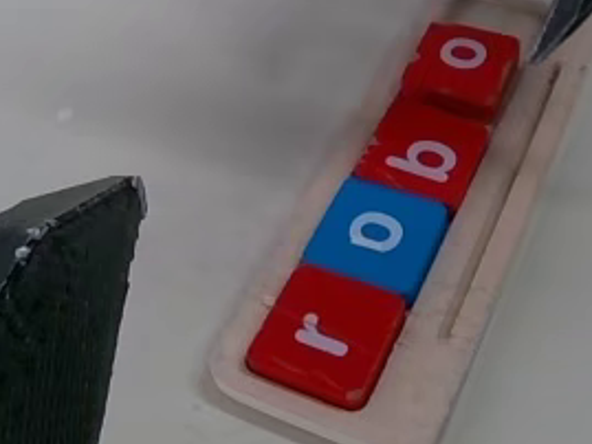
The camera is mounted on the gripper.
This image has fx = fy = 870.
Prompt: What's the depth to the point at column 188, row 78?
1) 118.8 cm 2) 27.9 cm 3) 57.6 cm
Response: 2

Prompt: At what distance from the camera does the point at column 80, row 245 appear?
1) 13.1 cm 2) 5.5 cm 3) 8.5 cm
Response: 3

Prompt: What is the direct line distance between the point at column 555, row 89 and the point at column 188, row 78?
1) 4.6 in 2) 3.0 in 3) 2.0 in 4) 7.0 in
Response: 1

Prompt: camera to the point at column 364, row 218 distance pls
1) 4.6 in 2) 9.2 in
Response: 2

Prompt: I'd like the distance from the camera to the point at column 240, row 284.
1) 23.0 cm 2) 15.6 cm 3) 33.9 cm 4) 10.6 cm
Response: 1

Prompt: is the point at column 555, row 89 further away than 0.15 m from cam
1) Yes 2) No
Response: 1

